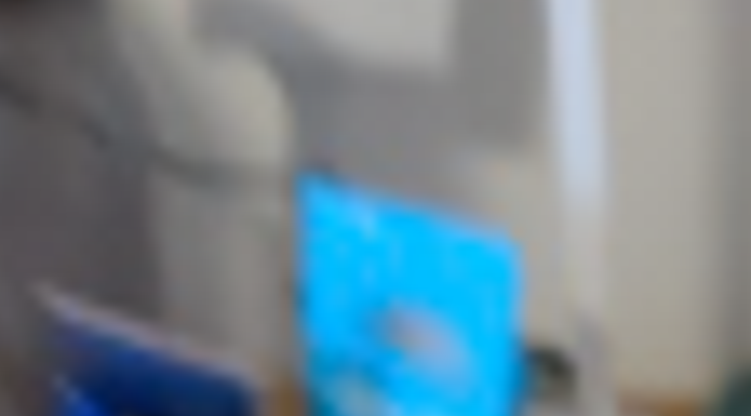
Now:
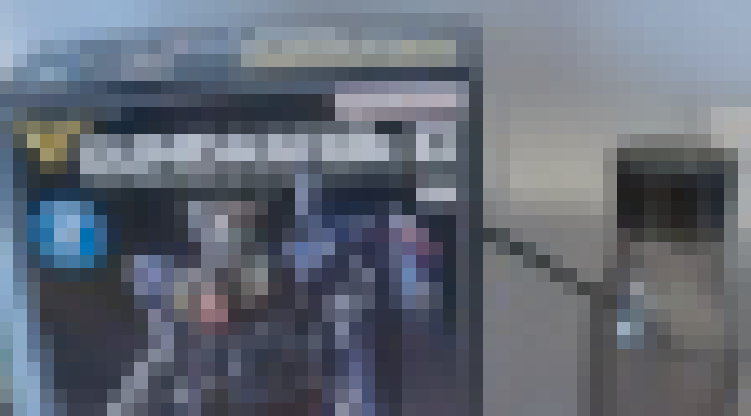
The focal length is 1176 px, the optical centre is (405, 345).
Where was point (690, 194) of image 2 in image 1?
out of view
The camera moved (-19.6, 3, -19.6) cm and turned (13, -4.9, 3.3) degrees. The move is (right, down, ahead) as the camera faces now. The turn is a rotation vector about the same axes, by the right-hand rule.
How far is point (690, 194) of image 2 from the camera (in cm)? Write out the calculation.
In image 1: out of view, so can't triangulate
Depth ≈ 47.4 cm
